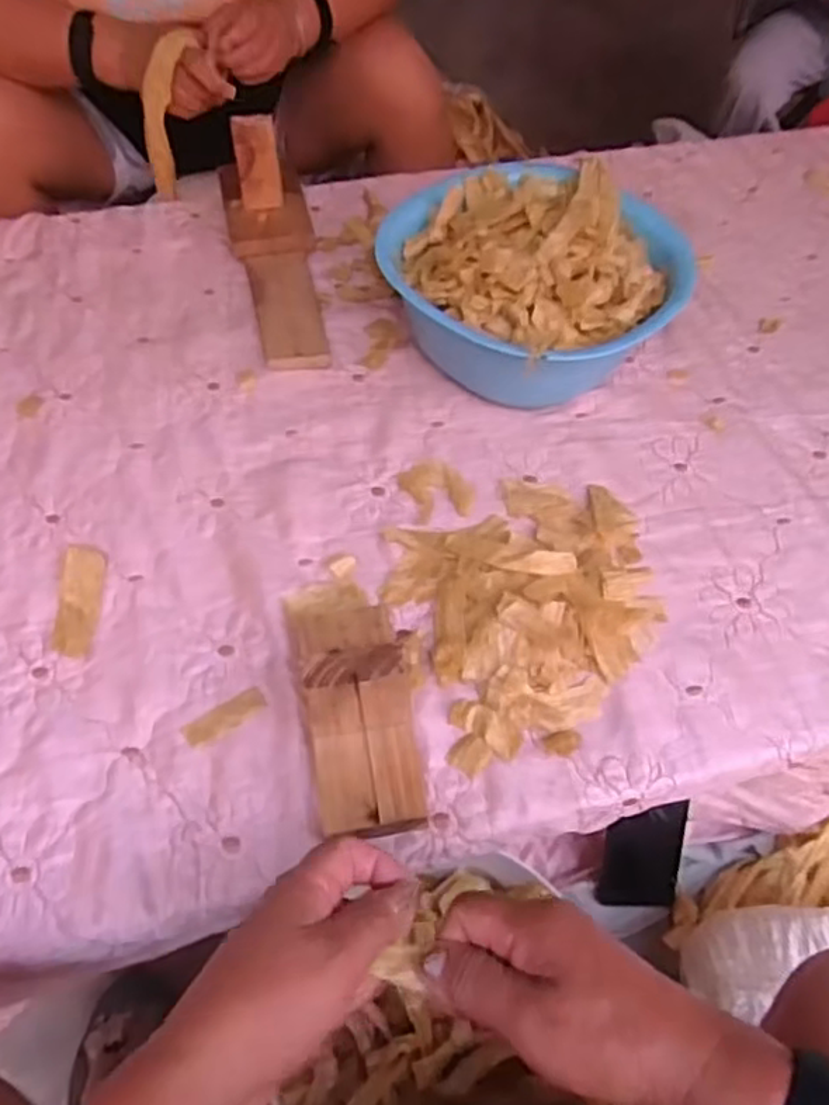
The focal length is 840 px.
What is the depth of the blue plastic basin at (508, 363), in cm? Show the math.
Edges: (376, 265), (697, 265)
Real size across the line of sight ≈ 30.3 cm
Apparent size = 697 − 376 = 321 px
Depth = focal length × real size / apparent size = 840 × 30.3 / 321 = 79.3 cm
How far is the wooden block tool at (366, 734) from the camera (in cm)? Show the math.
Edges: (344, 605), (383, 835)
Real size across the line of sight ≈ 15.5 cm
Apparent size = √((383 − 344)² + (835 − 605)²) = 233 px
Depth = focal length × real size / apparent size = 840 × 15.5 / 233 = 55.9 cm
